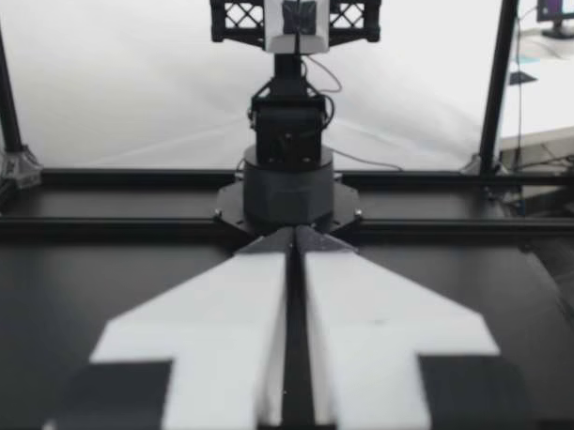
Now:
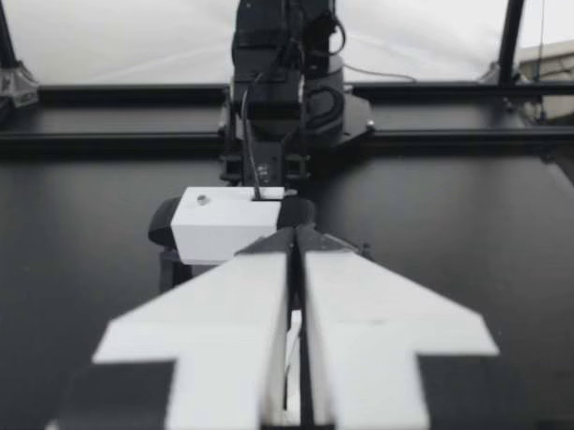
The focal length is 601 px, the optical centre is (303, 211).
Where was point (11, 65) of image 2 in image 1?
[17, 149]
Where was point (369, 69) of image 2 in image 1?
[358, 157]
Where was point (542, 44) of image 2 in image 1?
[520, 134]
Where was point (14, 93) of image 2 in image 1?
[18, 176]
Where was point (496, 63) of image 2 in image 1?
[477, 154]
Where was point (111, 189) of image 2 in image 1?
[109, 273]
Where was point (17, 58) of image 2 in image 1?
[23, 142]
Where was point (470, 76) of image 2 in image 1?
[453, 166]
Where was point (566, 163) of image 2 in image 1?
[544, 253]
